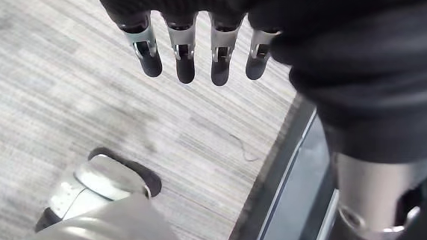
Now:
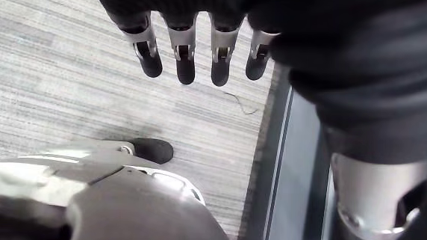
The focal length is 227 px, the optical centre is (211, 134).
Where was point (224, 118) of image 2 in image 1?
[224, 159]
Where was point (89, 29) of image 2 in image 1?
[114, 46]
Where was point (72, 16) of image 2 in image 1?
[101, 30]
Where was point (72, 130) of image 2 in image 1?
[71, 139]
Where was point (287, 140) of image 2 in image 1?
[280, 203]
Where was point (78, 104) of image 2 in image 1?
[85, 115]
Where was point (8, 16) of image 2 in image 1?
[39, 16]
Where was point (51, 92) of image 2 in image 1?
[62, 98]
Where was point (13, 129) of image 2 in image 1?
[15, 127]
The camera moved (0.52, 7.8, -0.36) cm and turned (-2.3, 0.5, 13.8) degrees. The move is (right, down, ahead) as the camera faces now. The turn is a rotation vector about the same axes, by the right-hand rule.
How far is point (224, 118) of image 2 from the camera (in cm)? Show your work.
In image 1: (224, 159)
Lens distortion: small
Corrected for the turn = (224, 159) rotated by (2.3, -0.5, -13.8) degrees = (226, 146)
Shift in y = 146 - 118 = 28 px
Pixels from centre = 146 - 134 = 12 px
Depth = (focal length * move down - pixels from centre * move ahead) / shift = (227 * 7.8 - 12 * (-0.36)) / 28 = (1770.6 - (-4.32)) / 28 = 1774.92 / 28 = 63.4 cm
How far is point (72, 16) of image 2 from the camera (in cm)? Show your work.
In image 1: (101, 30)
Lens distortion: small
Corrected for the turn = (101, 30) rotated by (2.3, -0.5, -13.8) degrees = (73, 49)
Shift in y = 49 - 16 = 33 px
Pixels from centre = 49 - 134 = -85 px
Depth = (focal length * move down - pixels from centre * move ahead) / shift = (227 * 7.8 - (-85) * (-0.36)) / 33 = (1770.6 - 30.6) / 33 = 1740 / 33 = 52.7 cm
